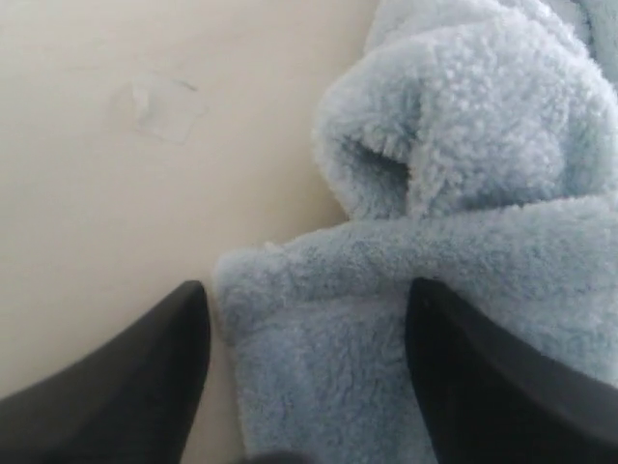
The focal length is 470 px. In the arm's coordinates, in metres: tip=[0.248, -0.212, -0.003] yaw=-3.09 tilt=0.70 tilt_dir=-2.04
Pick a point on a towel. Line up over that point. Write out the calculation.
Towel: pixel (463, 145)
Where the gripper would land: (313, 337)
Error right in the image ≈ 0.013 m
Error up in the image ≈ 0.038 m
Image right, in the arm's axes = (cos(yaw), sin(yaw)) = (cos(-3.09), sin(-3.09)) = (-0.999, -0.052)
Image up, in the arm's axes = (-sin(yaw), cos(yaw)) = (0.052, -0.999)
Move = error right × image right + error up × image up = 0.013 × (-0.999, -0.052) + 0.038 × (0.052, -0.999) = (-0.011, -0.039) m
New position = tip + move = (0.248, -0.212) + (-0.011, -0.039) = (0.237, -0.251) m
Length of the move = √((-0.011)² + (-0.039)²) = 0.041 m
Already lined up (within 0.02 m)? 0.041 ≥ 0.02, so no
